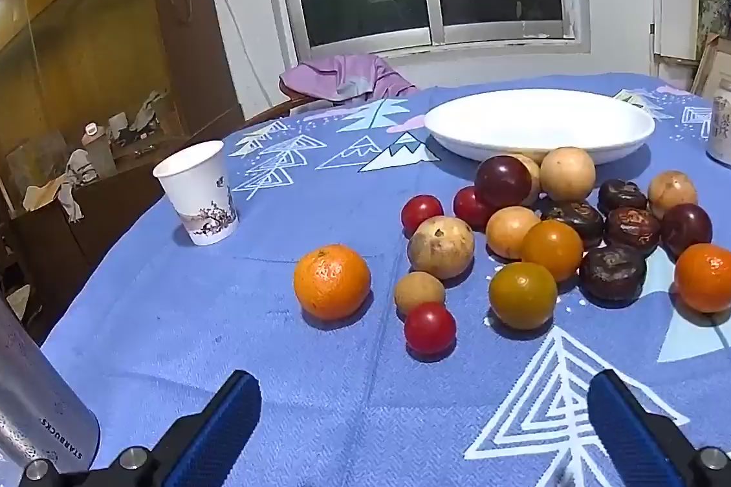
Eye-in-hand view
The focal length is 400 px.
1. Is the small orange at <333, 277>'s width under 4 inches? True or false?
true
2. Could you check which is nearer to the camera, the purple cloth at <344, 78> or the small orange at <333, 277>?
the small orange
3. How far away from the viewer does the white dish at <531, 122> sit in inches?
18.3 inches
